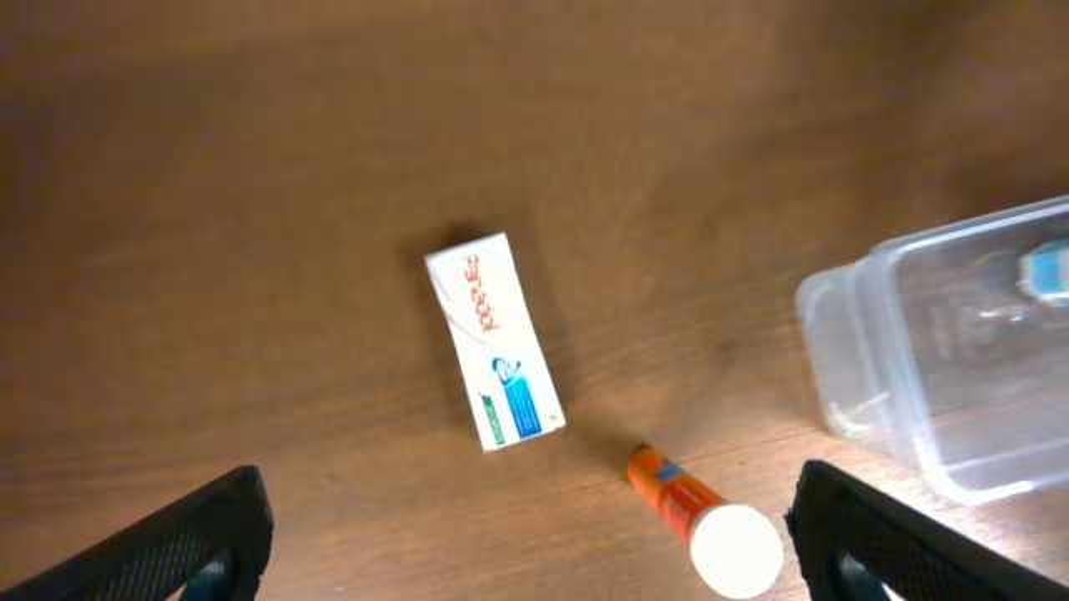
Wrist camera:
<question>To set a cup down right next to the container near (937, 336), which side of the image should it go on, right or left?</question>
<answer>Right</answer>
<question>In a horizontally flipped print of this photo, which half, right or left, should you tell a friend to check for the container near (937, 336)?</question>
<answer>Left</answer>
